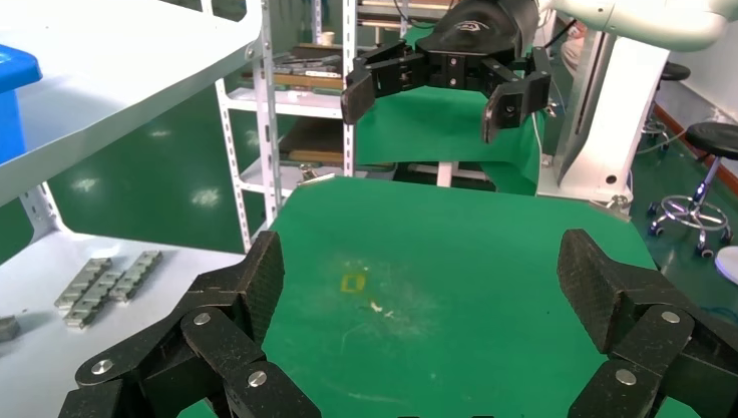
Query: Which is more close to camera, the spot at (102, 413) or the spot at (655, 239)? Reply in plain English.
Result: That would be the spot at (102, 413).
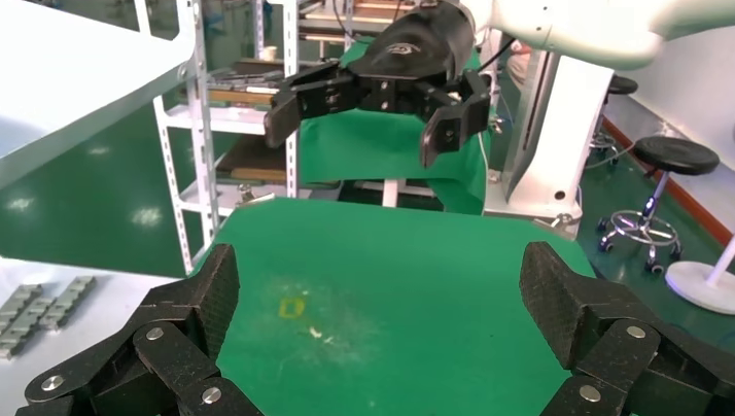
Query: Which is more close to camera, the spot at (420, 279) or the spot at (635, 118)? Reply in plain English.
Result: That would be the spot at (420, 279).
